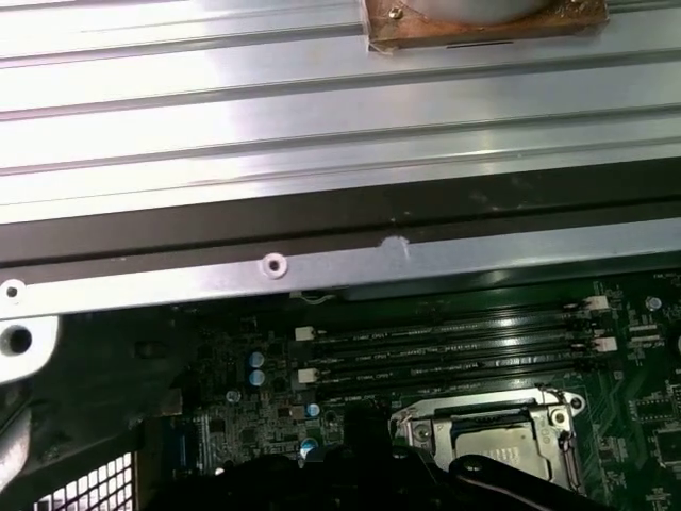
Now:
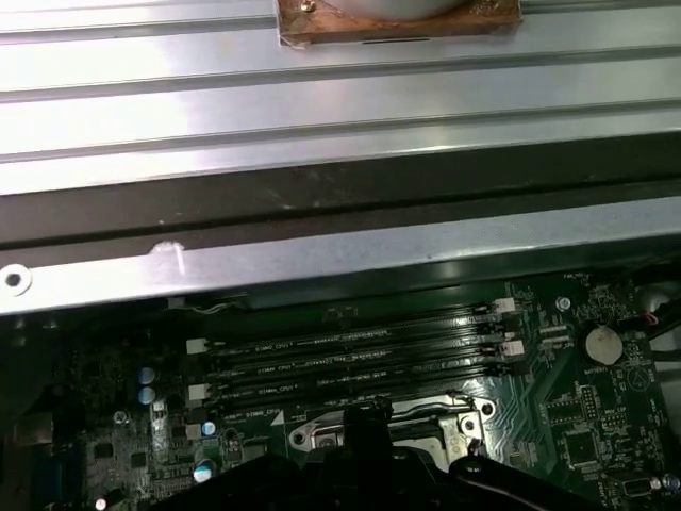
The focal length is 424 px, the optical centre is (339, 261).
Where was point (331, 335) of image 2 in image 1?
[424, 328]
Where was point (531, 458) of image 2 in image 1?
[621, 453]
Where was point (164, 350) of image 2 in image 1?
[269, 337]
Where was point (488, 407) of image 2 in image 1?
[577, 401]
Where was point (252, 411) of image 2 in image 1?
[350, 396]
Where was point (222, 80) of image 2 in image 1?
[316, 85]
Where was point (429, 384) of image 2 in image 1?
[520, 377]
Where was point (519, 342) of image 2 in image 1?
[611, 339]
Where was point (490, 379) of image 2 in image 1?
[579, 374]
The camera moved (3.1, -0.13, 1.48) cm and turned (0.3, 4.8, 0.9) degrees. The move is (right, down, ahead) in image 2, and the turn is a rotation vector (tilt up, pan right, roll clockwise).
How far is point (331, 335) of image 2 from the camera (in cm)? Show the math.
In image 1: (424, 328)
Lens distortion: small
Without the rotation = (424, 328) rotated by (-0.3, -4.8, -0.9) degrees = (389, 328)
Parallax in x = 389 - 331 = 58 px
Pixels from centre = 389 - 339 = 50 px
Depth = (focal length × move right - pixels from centre × move ahead) / parallax = (424 × 3.1 - 50 × 1.48) / 58 = (1314.4 - 74) / 58 = 1240.4 / 58 = 21.4 cm
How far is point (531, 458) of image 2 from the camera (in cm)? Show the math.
In image 1: (621, 453)
Lens distortion: small
Without the rotation = (621, 453) rotated by (-0.3, -4.8, -0.9) degrees = (576, 442)
Parallax in x = 576 - 531 = 45 px
Pixels from centre = 576 - 339 = 237 px
Depth = (focal length × move right - pixels from centre × move ahead) / parallax = (424 × 3.1 - 237 × 1.48) / 45 = (1314.4 - 350.76) / 45 = 963.64 / 45 = 21.4 cm
